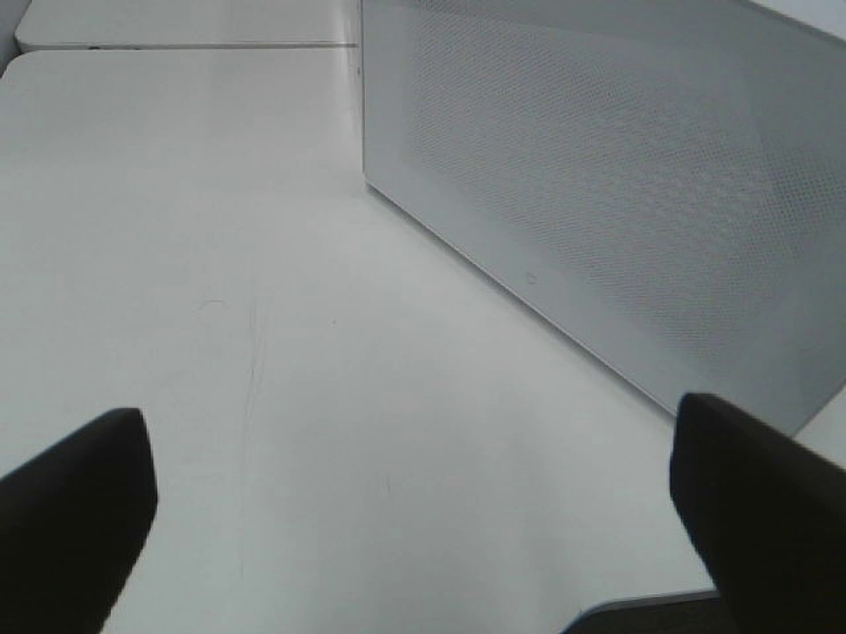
Operator: would 100 mm of forward travel leave the gripper short of the boxy white microwave oven @ (632, 159)
Format: JSON
Robot: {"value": true}
Operator: How far to the side of the end effector does the boxy white microwave oven @ (632, 159) lie (millimetres)? Format: JSON Count right as positive.
Robot: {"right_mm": 109}
Operator: What is the up/down distance the TCP must travel in the tool frame to align with the boxy white microwave oven @ (632, 159) (millimetres)? Format: JSON Positive means down.
Robot: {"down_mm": -17}
